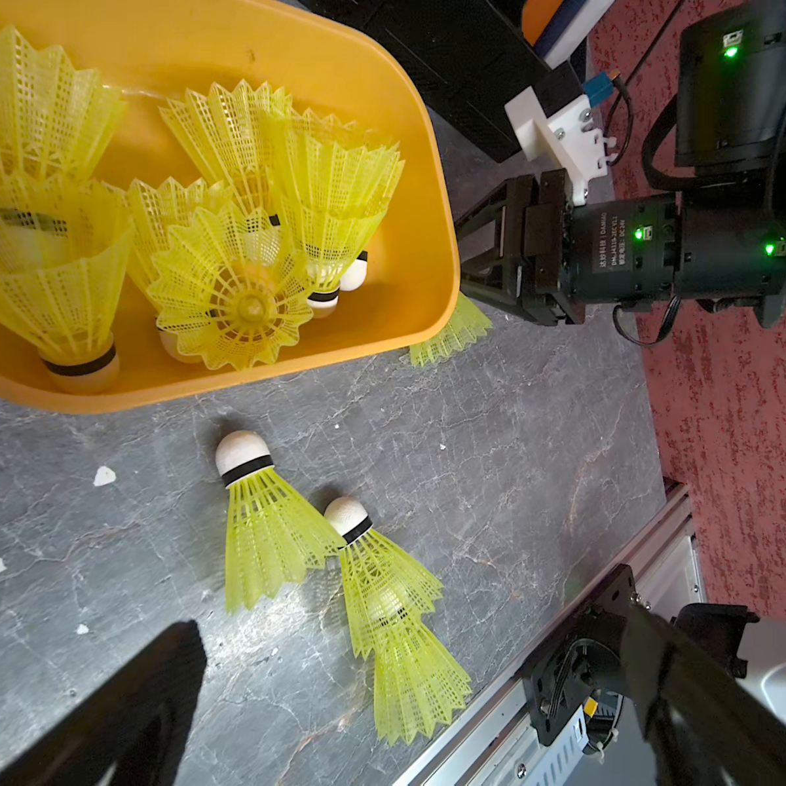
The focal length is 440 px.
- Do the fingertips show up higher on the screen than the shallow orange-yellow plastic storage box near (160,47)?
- No.
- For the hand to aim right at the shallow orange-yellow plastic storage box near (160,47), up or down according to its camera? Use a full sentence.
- For the jaws to point directly at the shallow orange-yellow plastic storage box, the camera frame direction is up.
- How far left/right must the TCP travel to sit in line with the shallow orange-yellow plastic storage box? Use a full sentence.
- I need to move sideways to line up with the shallow orange-yellow plastic storage box, and the move is 120 millimeters to the left.
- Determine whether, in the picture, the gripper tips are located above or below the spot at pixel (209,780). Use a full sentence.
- The gripper tips appear above the spot at pixel (209,780) in the picture.
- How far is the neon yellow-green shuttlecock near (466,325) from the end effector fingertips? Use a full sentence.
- From the fingertips, the distance to the neon yellow-green shuttlecock near (466,325) comes to 249 millimeters.
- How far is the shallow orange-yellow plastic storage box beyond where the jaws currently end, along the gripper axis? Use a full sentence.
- The approach depth from the fingertips to the shallow orange-yellow plastic storage box is about 194 millimeters.
